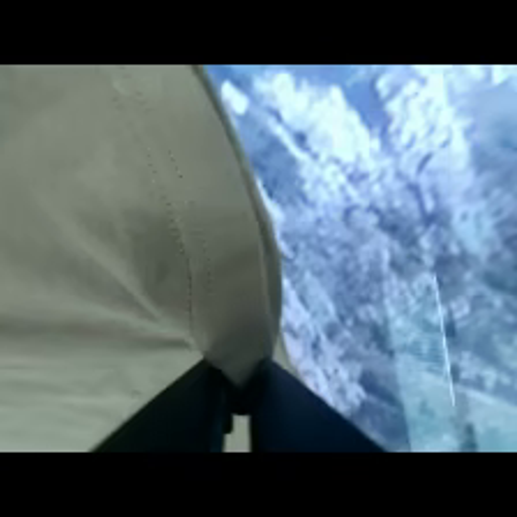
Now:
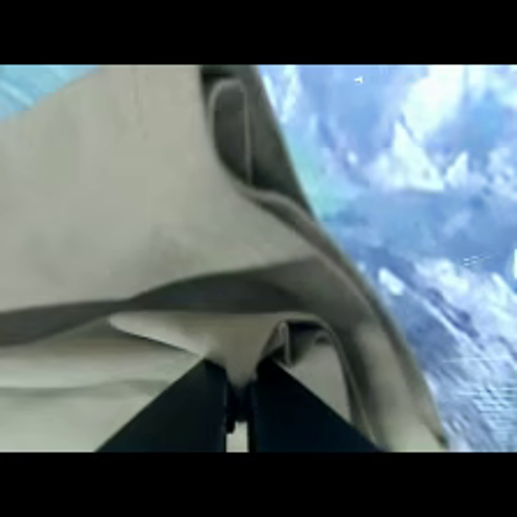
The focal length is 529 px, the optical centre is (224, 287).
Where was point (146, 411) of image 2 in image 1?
on the gripper
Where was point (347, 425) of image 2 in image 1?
on the gripper
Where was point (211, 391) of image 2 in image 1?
on the gripper
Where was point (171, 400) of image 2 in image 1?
on the gripper
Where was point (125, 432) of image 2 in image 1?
on the gripper
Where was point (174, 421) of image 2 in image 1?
on the gripper
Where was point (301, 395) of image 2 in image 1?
on the gripper
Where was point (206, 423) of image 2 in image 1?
on the gripper
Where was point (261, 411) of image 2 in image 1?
on the gripper
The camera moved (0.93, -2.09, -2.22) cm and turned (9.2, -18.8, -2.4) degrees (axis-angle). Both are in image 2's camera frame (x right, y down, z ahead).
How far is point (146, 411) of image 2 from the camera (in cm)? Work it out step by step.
Match in image 1: it moves with the camera, so can't triangulate
Depth by eye ≈ 11.3 cm
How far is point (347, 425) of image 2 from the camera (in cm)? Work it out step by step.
Match in image 1: it moves with the camera, so can't triangulate
Depth by eye ≈ 10.9 cm
